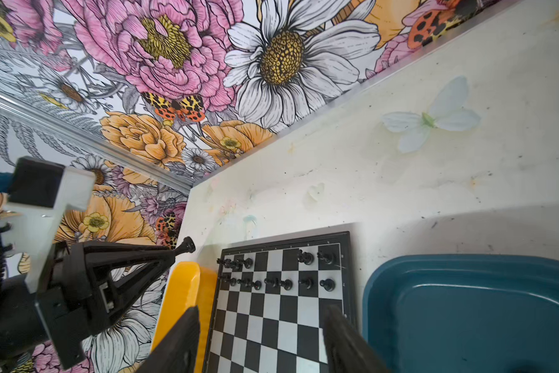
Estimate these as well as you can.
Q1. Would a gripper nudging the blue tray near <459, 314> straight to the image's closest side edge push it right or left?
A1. right

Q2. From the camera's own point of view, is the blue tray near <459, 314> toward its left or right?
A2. right

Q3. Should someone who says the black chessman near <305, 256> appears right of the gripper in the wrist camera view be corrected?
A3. no

